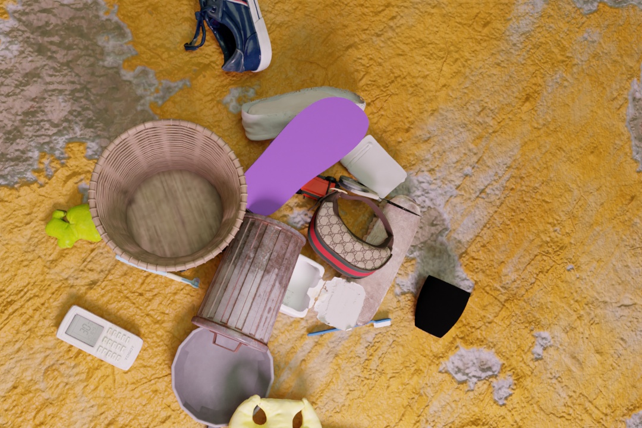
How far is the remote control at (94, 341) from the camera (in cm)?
91.9
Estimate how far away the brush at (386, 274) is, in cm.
102.8
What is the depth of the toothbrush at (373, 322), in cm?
102.1
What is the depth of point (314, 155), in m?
0.911
